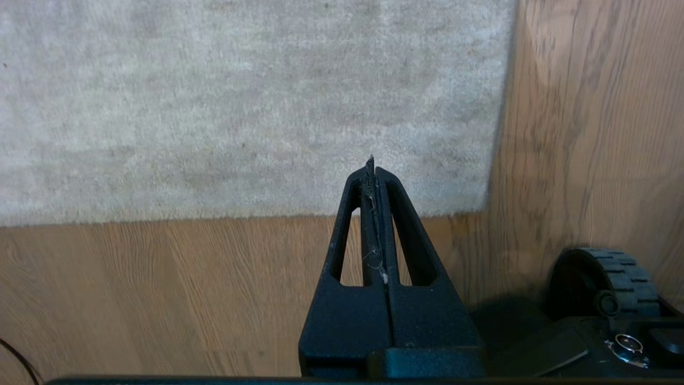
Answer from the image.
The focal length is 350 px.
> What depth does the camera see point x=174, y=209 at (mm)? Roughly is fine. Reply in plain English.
That's 522mm.
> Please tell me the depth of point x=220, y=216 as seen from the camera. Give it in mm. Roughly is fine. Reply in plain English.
Approximately 525mm.
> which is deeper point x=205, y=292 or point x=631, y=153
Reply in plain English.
Point x=205, y=292 sits farther back.
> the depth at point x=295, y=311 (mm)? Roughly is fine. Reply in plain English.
Somewhere near 602mm.
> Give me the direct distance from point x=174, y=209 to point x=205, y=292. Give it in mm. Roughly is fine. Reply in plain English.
Estimated: 157mm.
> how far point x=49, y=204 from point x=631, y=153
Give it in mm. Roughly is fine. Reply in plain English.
~839mm
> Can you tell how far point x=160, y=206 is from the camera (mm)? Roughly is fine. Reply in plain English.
It's roughly 521mm from the lens.
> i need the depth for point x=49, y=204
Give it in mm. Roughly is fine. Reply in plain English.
It's roughly 528mm from the lens.
